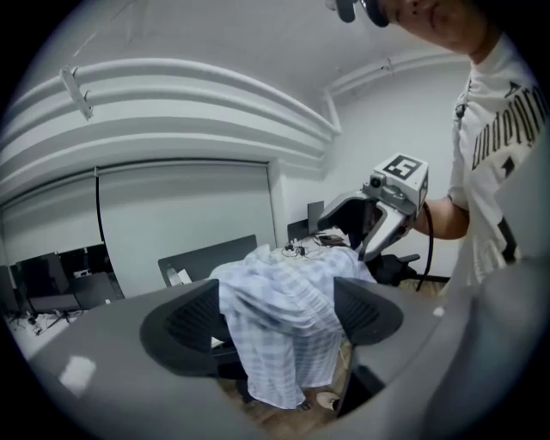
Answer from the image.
Length of the straight line joining point [376, 116] and point [316, 109]?
(A) 104 cm
(B) 48 cm
(A) 104 cm
Is point [301, 244] at less than 300 cm from the camera?
(A) Yes
(B) No
(A) Yes
Which one's further back, point [205, 162] or point [356, 156]?
(A) point [205, 162]
(B) point [356, 156]
(B) point [356, 156]
